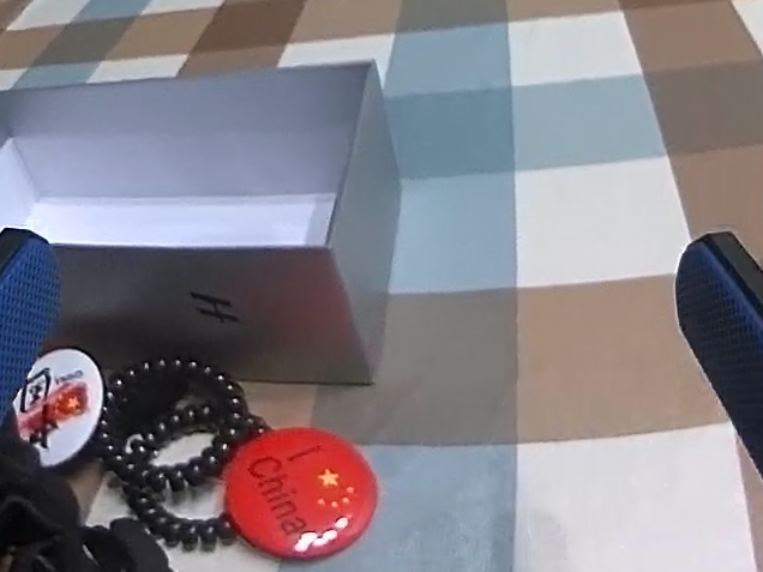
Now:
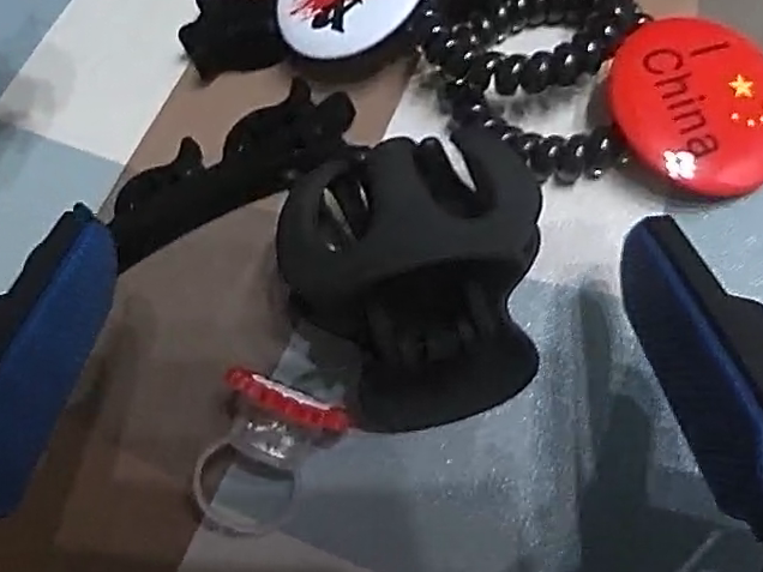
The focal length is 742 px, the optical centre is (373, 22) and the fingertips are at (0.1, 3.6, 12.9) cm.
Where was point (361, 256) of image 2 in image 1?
out of view
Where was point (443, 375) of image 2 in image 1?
out of view
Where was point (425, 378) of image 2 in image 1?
out of view
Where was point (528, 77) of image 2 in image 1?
[171, 481]
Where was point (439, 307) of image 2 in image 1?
out of view
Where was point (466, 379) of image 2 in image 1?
out of view
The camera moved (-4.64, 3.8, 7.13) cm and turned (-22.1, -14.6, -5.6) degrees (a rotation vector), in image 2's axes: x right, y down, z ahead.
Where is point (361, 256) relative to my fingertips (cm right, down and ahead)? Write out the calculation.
Match in image 1: out of view, so can't triangulate
Depth ~ 11.3 cm
Right of the camera = (x - centre x) * depth / focal length = (361 - 373) * 11.3 / 742 = -0.2 cm
Down from the camera = (y - centre y) * depth / focal length = (256 - 22) * 11.3 / 742 = 3.6 cm
From the fingertips = (right, down, depth) - fingertips = (-0.2, 3.6, 11.3) - (0.1, 3.6, 12.9) = (-0.3, 0.0, -1.6) cm
Between the fingers? yes
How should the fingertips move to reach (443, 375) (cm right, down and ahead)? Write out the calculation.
Match in image 1: out of view, so can't triangulate
Depth ~ 11.3 cm
Right of the camera ~ 1.2 cm
Down from the camera ~ 5.9 cm
From the fingertips = (right, down, depth) - fingertips = (1.2, 5.9, 11.3) - (0.1, 3.6, 12.9) = (1.1, 2.3, -1.6) cm
Between the fingers? maybe
